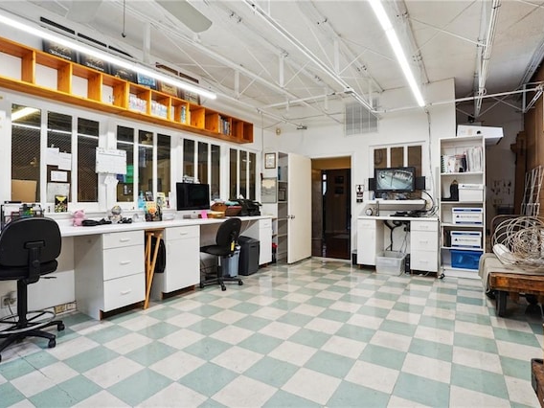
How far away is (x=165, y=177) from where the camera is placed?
181 inches

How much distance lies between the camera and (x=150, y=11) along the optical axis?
3410 mm

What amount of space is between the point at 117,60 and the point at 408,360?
11.7 feet

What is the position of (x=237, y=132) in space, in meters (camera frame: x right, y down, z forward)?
(-0.64, -1.30, 5.62)

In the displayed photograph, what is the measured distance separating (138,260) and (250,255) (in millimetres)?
2016

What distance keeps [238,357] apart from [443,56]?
4.89 meters

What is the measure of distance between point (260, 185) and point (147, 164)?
258 cm

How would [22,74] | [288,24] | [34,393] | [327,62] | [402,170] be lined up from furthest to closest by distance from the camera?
[402,170] → [327,62] → [288,24] → [22,74] → [34,393]

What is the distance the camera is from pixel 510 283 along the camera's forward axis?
10.0ft

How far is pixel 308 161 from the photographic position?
21.8ft

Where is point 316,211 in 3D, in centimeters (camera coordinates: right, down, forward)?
(116, 19, 802)

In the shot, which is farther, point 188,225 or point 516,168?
point 516,168

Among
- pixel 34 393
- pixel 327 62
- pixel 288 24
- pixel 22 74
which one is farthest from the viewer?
pixel 327 62

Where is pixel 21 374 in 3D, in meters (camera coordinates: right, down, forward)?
(-1.82, 1.23, 2.23)

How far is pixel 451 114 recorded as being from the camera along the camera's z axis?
539 centimetres

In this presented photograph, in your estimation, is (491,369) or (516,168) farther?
(516,168)

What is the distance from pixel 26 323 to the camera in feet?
8.89

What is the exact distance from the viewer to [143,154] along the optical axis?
169 inches

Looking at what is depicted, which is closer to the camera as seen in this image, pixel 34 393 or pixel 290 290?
pixel 34 393

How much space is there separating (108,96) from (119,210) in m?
1.41

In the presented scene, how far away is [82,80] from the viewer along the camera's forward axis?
3592 millimetres

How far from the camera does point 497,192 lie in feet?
21.9

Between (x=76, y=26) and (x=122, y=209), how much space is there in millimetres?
2186
